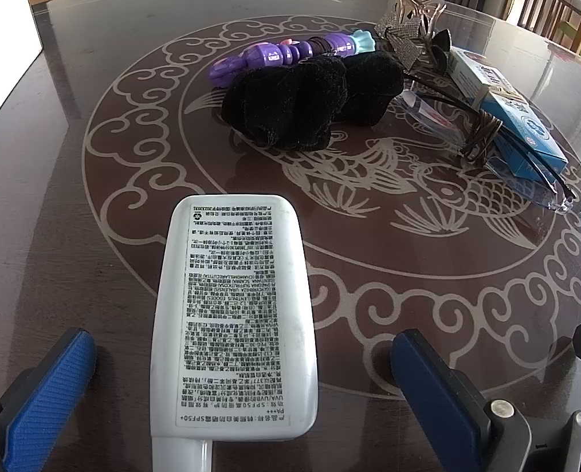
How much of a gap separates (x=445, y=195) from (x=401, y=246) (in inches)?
1.85

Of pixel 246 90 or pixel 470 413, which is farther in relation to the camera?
pixel 246 90

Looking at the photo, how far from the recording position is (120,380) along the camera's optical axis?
0.103 m

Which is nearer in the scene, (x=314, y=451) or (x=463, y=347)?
(x=314, y=451)

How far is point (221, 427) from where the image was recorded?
0.278 feet

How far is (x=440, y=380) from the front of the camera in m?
0.084

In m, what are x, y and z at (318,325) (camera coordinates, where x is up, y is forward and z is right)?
(-0.032, 0.125, 0.010)

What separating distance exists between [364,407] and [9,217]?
178mm

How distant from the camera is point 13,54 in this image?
7.58 inches

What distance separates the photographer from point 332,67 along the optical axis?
0.156 metres

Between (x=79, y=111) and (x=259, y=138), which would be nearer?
(x=259, y=138)

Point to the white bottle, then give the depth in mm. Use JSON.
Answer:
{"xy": [235, 322], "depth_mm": 105}

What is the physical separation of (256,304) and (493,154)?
0.606ft

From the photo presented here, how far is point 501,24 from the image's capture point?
45.6 centimetres

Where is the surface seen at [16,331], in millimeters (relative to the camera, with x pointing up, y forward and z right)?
(-39, 104, -105)

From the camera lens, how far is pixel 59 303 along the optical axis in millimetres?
115

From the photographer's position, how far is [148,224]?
5.56 inches

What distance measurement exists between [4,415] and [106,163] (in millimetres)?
137
